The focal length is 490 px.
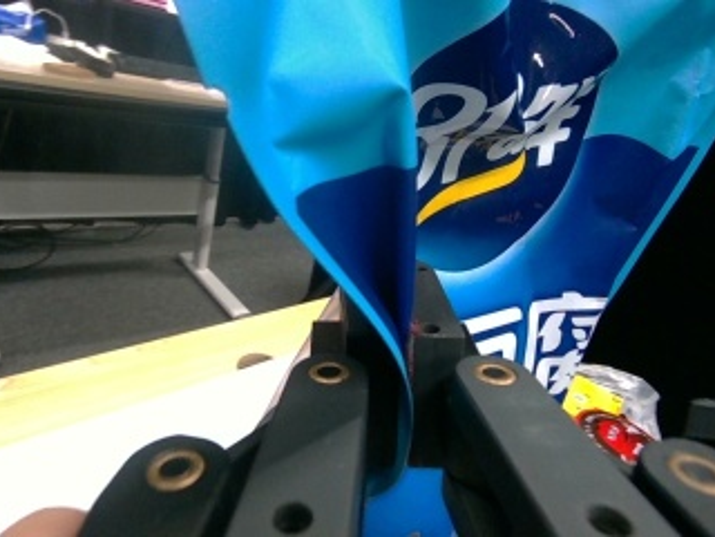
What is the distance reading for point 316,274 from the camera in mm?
1649

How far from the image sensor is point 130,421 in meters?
0.382

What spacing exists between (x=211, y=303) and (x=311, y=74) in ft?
5.702

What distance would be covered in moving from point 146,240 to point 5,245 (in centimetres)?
49.3

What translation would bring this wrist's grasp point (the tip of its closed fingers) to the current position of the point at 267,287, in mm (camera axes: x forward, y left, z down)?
(1809, 367, 68)

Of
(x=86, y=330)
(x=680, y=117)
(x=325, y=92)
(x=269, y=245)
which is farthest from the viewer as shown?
(x=269, y=245)

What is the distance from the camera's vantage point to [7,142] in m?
1.433

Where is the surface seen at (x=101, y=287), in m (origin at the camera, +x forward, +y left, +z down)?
(1.609, 0.872, 0.065)

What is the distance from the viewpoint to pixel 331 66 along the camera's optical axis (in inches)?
2.40

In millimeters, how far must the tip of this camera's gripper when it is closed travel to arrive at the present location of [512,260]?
49

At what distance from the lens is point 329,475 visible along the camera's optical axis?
2.08 inches

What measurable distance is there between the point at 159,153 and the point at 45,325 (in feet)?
2.252

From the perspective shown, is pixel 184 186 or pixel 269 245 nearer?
pixel 184 186

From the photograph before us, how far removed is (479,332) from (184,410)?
337 mm

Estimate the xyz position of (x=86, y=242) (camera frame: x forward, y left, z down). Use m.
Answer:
(1.827, 1.053, -0.100)

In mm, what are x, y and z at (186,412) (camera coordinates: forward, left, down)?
(405, 146, 123)

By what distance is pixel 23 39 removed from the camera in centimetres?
107.7

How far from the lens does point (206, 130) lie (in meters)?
1.723

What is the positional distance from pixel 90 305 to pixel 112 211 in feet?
1.067

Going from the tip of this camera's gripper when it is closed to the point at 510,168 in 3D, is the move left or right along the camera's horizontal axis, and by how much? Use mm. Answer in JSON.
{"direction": "right", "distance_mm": 35}

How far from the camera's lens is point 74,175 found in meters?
1.464

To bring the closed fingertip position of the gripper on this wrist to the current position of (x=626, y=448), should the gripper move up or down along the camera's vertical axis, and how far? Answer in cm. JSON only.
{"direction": "down", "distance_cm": 10.7}

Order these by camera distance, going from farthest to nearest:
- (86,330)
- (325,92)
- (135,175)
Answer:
1. (135,175)
2. (86,330)
3. (325,92)

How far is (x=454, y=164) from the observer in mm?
122

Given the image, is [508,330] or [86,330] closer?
[508,330]

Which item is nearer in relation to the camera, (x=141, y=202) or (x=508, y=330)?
(x=508, y=330)

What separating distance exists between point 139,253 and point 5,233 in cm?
47.0
